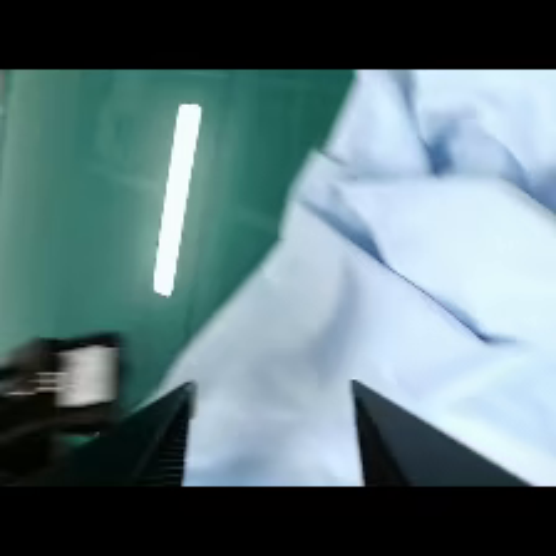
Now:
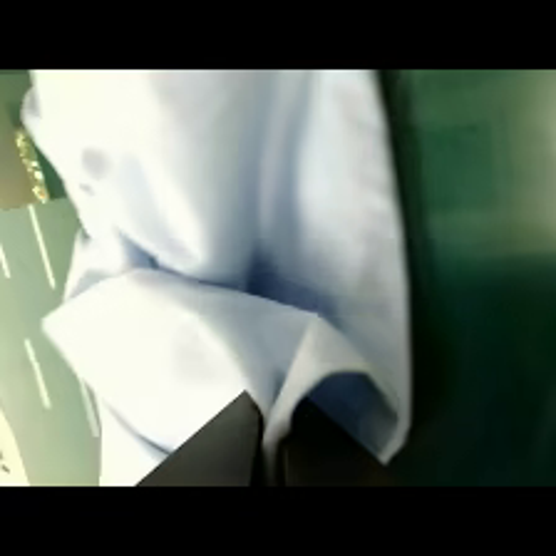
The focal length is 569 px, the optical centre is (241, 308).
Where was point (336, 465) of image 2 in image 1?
on the gripper
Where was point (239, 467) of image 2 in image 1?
on the gripper
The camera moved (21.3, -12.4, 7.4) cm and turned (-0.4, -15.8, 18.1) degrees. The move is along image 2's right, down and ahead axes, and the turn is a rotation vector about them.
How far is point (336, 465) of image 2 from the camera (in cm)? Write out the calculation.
Match in image 1: it moves with the camera, so can't triangulate
Depth ~ 11.1 cm
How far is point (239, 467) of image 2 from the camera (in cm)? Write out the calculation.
Match in image 1: it moves with the camera, so can't triangulate
Depth ~ 11.4 cm
